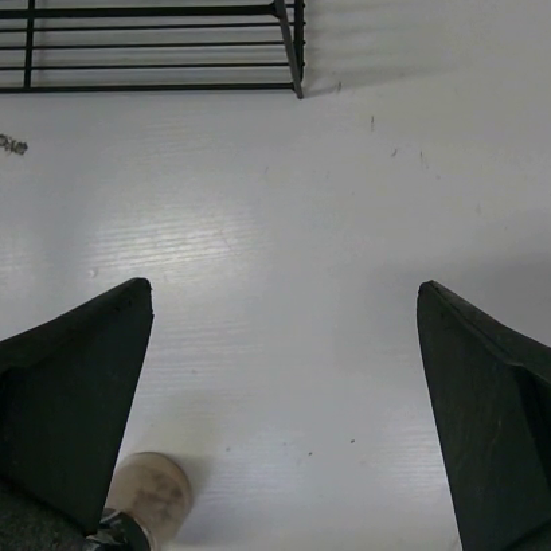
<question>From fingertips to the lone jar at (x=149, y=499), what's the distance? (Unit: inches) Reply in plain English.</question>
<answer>Distance from the claw tips to the lone jar at (x=149, y=499) is estimated at 11.1 inches.</answer>
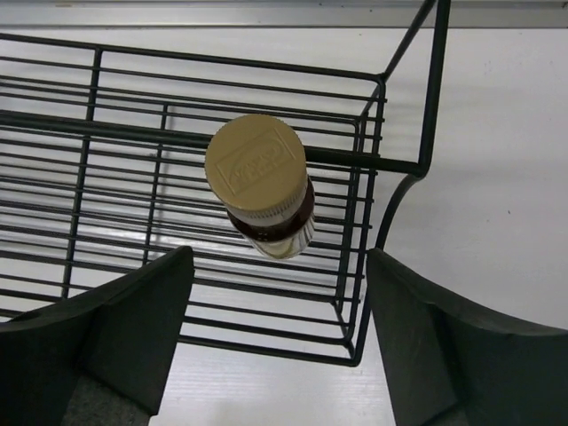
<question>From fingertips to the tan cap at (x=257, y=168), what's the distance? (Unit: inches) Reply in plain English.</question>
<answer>Distance from the claw tips to the tan cap at (x=257, y=168) is estimated at 2.5 inches.</answer>
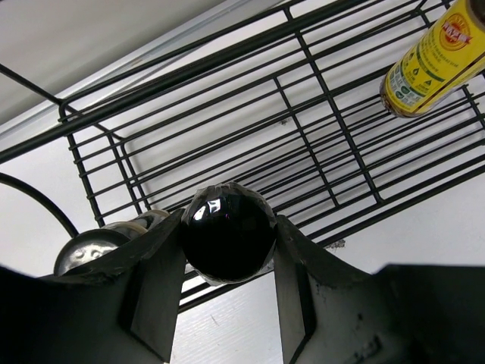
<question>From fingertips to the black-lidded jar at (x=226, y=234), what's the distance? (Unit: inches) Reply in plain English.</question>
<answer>Distance from the claw tips to the black-lidded jar at (x=226, y=234) is estimated at 1.1 inches.</answer>
